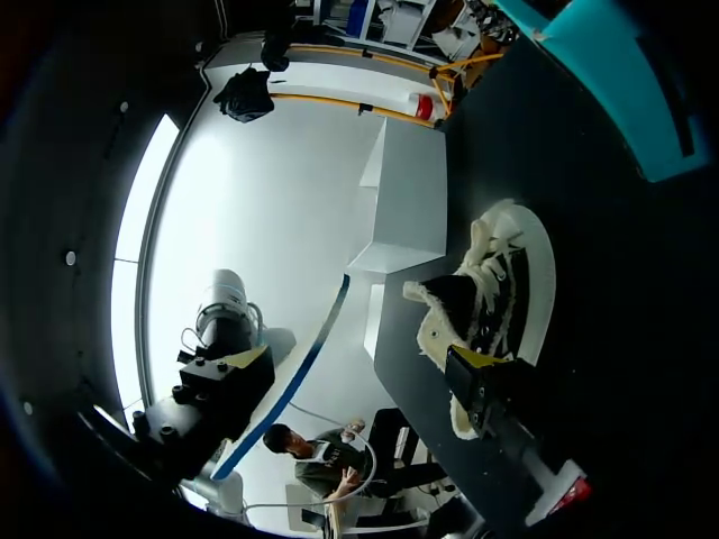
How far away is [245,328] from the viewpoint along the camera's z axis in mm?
330

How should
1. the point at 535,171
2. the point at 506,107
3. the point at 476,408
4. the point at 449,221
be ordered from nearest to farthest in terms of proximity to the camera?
1. the point at 476,408
2. the point at 535,171
3. the point at 506,107
4. the point at 449,221

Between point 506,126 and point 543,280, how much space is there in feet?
0.77

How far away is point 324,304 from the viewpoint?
1615 mm

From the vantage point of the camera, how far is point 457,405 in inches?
8.72

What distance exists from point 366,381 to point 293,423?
703mm

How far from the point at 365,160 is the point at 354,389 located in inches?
69.10

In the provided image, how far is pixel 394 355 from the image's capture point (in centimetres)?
60.2

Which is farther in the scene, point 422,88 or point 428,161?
point 422,88

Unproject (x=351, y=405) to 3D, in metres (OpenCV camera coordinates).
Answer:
(-0.088, 1.068, 1.603)

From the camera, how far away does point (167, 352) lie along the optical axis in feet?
4.53

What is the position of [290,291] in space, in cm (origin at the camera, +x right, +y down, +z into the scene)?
(-49.8, 16.4, 158.1)

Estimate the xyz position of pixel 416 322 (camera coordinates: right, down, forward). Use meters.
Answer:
(0.118, 0.121, 0.502)

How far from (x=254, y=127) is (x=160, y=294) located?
161.0cm

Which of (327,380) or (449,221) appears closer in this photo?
(449,221)

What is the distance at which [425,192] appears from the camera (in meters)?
0.43

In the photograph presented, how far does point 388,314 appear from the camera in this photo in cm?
72.0

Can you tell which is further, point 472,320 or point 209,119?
point 209,119

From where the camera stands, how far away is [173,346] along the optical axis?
140.1 centimetres

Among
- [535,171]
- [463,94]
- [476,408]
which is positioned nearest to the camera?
[476,408]

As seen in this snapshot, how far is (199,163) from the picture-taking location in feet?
4.98

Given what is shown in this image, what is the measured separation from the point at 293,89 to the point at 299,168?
1015mm

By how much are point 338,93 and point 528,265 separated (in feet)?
7.73
